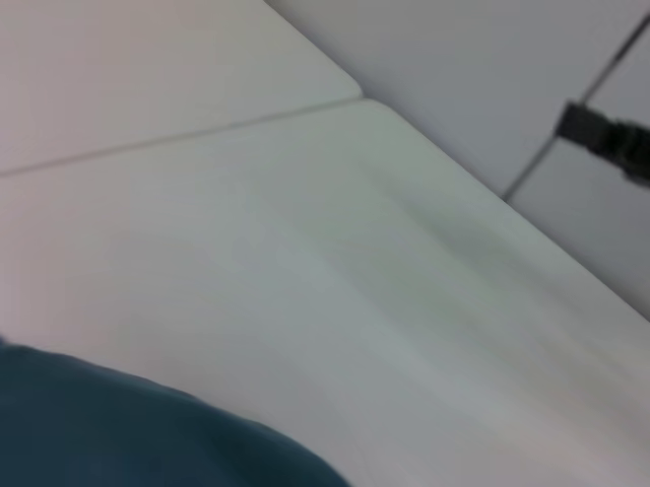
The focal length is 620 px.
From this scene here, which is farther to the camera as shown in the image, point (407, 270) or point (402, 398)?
point (407, 270)

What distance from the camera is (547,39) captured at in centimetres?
55.5

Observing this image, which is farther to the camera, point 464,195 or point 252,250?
point 464,195

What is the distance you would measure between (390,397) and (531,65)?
361 millimetres

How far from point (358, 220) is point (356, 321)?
4.23 inches

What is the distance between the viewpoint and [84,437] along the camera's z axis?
0.886ft

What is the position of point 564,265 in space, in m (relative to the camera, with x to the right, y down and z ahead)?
(0.229, 0.017, 0.581)

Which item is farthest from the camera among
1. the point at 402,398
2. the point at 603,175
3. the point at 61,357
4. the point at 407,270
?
the point at 603,175

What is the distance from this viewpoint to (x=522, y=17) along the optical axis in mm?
562

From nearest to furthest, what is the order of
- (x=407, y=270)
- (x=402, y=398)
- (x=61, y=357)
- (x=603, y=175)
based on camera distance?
1. (x=61, y=357)
2. (x=402, y=398)
3. (x=407, y=270)
4. (x=603, y=175)

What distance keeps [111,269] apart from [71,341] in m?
0.054

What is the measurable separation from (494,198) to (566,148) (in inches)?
3.13

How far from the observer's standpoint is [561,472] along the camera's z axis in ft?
1.263

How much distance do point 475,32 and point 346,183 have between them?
0.208m

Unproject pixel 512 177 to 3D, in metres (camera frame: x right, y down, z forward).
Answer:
(0.192, -0.070, 0.616)

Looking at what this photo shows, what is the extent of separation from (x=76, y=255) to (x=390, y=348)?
0.645 feet

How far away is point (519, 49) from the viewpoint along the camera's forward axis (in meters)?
0.572

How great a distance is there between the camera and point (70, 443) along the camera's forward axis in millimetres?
266

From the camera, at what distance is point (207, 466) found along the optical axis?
28.5cm

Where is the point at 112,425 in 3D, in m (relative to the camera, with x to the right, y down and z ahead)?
(-0.092, 0.080, 0.279)

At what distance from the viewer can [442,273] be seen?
483mm

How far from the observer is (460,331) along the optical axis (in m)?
0.442

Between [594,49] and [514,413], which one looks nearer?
[514,413]
